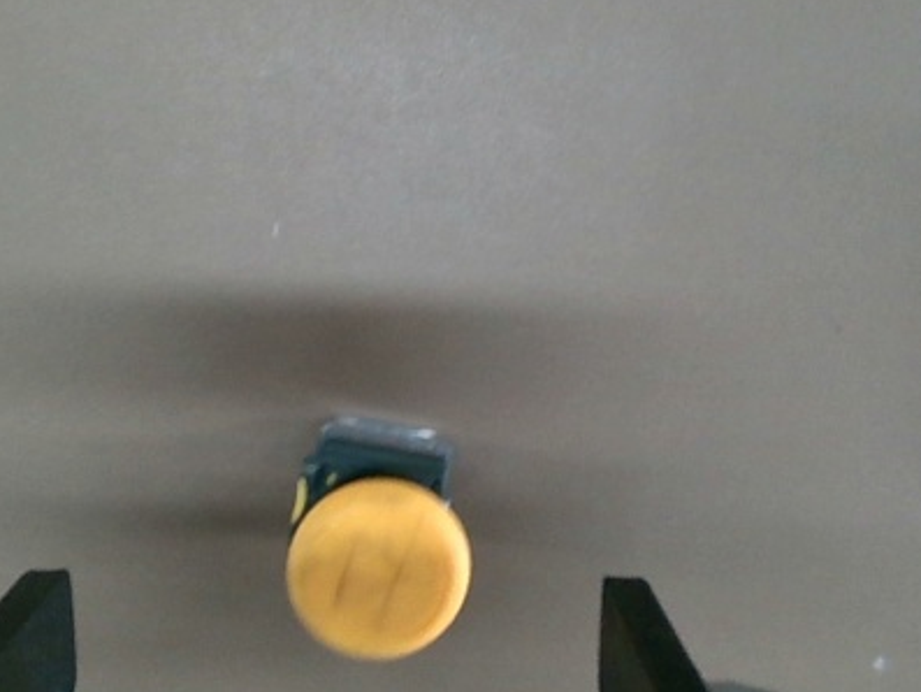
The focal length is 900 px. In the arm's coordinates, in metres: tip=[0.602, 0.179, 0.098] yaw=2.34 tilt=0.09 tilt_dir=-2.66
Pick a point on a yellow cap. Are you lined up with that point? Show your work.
Yellow cap: pixel (381, 553)
Spot straight below the gripper: (349, 553)
Gap right in the picture ≈ 0.006 m
Gap up in the picture ≈ -0.001 m
Picture right, in the arm's axes = (cos(yaw), sin(yaw)) = (cos(2.34), sin(2.34)) = (-0.696, 0.718)
Picture up, in the arm's axes = (-sin(yaw), cos(yaw)) = (-0.718, -0.696)
Move = gap right × picture right + gap up × picture up = 0.006 × (-0.696, 0.718) + (-0.001) × (-0.718, -0.696) = (-0.003, 0.005) m
Target = tip + move = (0.602, 0.179) + (-0.003, 0.005) = (0.599, 0.184) m
Distance to move = √((-0.003)² + 0.005²) = 0.006 m
Lined up (within 0.02 m)? 0.006 < 0.02, so yes
